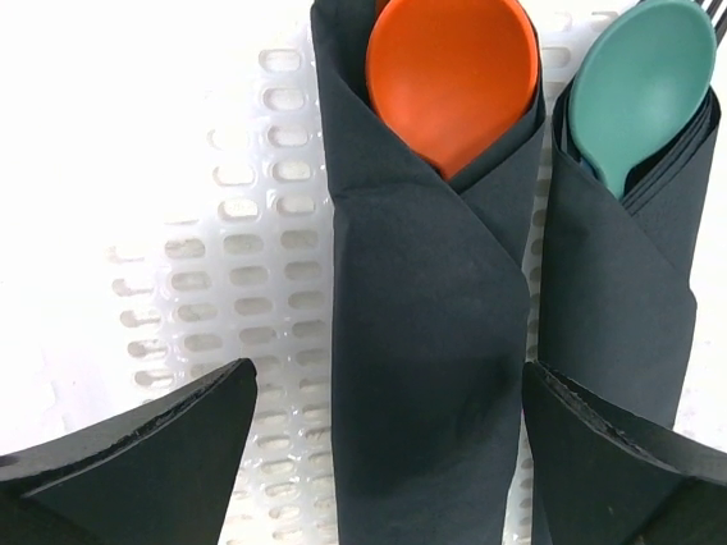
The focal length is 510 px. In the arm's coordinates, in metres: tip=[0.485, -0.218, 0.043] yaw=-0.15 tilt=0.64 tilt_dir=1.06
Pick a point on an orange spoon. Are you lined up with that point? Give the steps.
Orange spoon: at (451, 63)
Going straight down, the gripper lands at: (390, 370)
Gap right in the image ≈ 0.010 m
Gap up in the image ≈ 0.079 m
Image right, in the arm's axes = (cos(yaw), sin(yaw)) = (cos(-0.15), sin(-0.15)) = (0.989, -0.149)
Image up, in the arm's axes = (-sin(yaw), cos(yaw)) = (0.149, 0.989)
Move = gap right × image right + gap up × image up = 0.010 × (0.989, -0.149) + 0.079 × (0.149, 0.989) = (0.022, 0.077) m
Target = tip + move = (0.485, -0.218) + (0.022, 0.077) = (0.507, -0.141) m
Distance to move = √(0.022² + 0.077²) = 0.080 m
Lined up (within 0.02 m)? 0.080 ≥ 0.02, so no
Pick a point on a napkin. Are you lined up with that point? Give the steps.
Napkin: at (430, 306)
Going straight down, the gripper lands at: (390, 370)
Gap right in the image ≈ 0.005 m
Gap up in the image ≈ 0.024 m
Image right, in the arm's axes = (cos(yaw), sin(yaw)) = (cos(-0.15), sin(-0.15)) = (0.989, -0.149)
Image up, in the arm's axes = (-sin(yaw), cos(yaw)) = (0.149, 0.989)
Move = gap right × image right + gap up × image up = 0.005 × (0.989, -0.149) + 0.024 × (0.149, 0.989) = (0.009, 0.023) m
Target = tip + move = (0.485, -0.218) + (0.009, 0.023) = (0.494, -0.195) m
Distance to move = √(0.009² + 0.023²) = 0.025 m
Lined up (within 0.02 m)? 0.025 ≥ 0.02, so no
